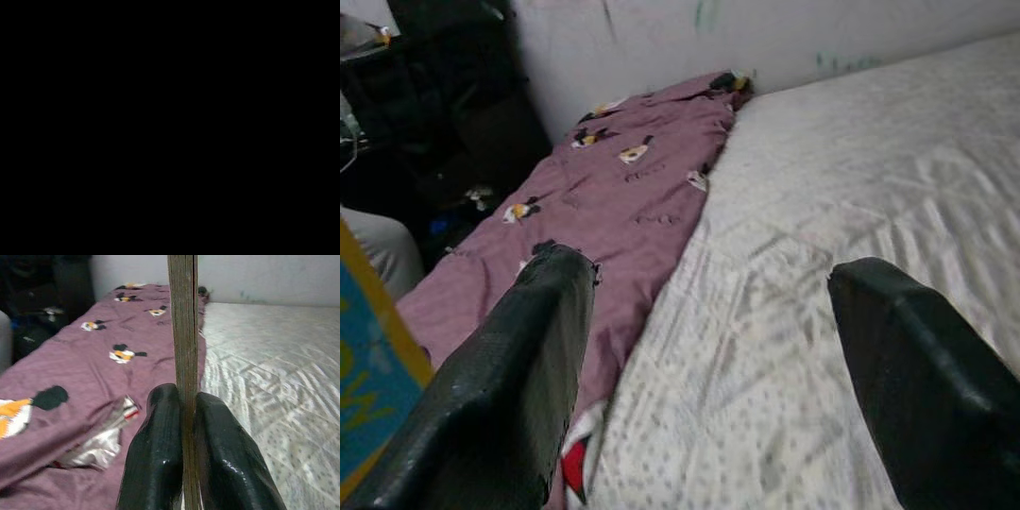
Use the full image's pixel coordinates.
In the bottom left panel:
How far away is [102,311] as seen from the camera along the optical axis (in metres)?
1.088

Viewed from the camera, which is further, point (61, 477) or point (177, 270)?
point (61, 477)

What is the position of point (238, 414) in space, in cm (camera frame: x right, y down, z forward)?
(16.5, 8.1, 52.3)

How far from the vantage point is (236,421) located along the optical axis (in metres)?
0.074

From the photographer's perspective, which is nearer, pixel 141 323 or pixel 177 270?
pixel 177 270

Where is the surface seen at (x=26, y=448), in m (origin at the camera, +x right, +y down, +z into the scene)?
(-0.240, 0.112, 0.356)

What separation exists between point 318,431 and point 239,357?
1.163ft

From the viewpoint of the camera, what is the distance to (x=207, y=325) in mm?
1014

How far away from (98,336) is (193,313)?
0.849 meters

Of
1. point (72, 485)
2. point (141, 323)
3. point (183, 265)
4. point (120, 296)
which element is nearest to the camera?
point (183, 265)

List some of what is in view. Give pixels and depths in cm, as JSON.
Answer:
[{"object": "crumpled silver wrapper", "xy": [101, 440], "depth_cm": 39.0}]

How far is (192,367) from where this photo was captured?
94 millimetres

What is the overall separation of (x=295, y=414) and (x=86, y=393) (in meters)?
0.528

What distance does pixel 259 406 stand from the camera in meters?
0.545

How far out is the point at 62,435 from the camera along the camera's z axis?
376mm

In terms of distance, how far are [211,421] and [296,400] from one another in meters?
0.588

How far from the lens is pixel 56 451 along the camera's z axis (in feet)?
1.216

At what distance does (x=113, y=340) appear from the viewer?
32.64 inches
